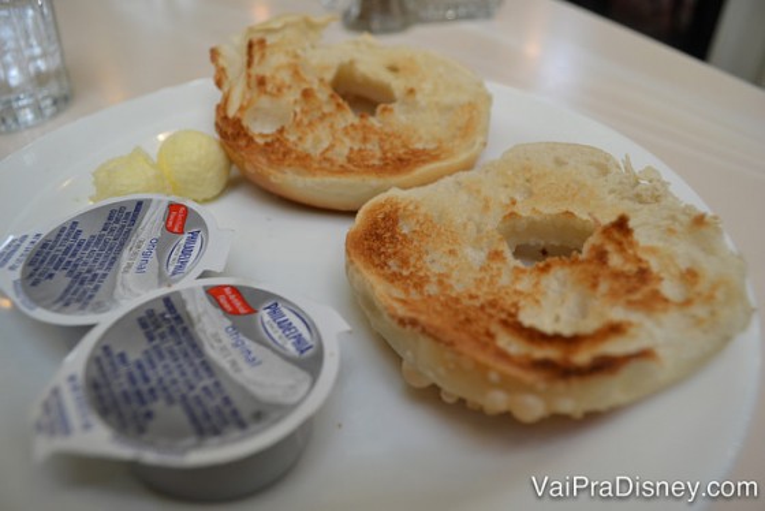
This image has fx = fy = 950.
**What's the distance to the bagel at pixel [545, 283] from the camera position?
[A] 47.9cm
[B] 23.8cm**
B

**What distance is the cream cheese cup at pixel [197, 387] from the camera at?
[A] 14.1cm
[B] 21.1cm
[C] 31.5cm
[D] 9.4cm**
B

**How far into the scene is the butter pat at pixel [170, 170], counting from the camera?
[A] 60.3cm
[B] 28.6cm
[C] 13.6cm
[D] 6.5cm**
B

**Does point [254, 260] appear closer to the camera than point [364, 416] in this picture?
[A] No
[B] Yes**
A

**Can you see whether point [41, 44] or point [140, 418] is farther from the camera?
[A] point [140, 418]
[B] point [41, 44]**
B

